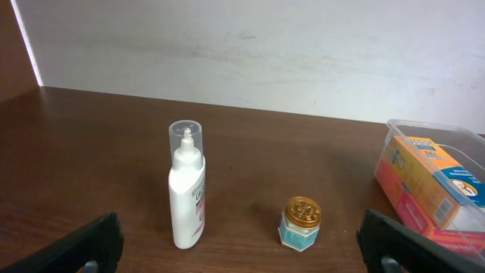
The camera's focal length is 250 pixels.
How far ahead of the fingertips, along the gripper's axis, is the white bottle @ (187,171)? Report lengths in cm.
Roughly 11.8 cm ahead of the tips.
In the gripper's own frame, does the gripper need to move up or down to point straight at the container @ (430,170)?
To aim directly at the container @ (430,170), the end effector must shift, in its own frame, down.
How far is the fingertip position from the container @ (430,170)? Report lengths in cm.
Distance is 30.3 cm.
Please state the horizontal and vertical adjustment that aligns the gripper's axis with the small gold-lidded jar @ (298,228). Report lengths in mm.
The in-plane displacement from the gripper axis to the small gold-lidded jar @ (298,228) amounts to 60 mm to the right and 132 mm down.
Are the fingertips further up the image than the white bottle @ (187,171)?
No.
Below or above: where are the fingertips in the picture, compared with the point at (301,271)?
The fingertips appear above the point at (301,271) in the picture.
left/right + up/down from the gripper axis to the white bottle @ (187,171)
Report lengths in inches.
The sideways and vertical offset from the gripper's axis to the white bottle @ (187,171) is 2.0 in to the left and 2.2 in down.
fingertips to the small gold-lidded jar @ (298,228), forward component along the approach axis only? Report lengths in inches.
The small gold-lidded jar @ (298,228) is 4.8 in ahead.
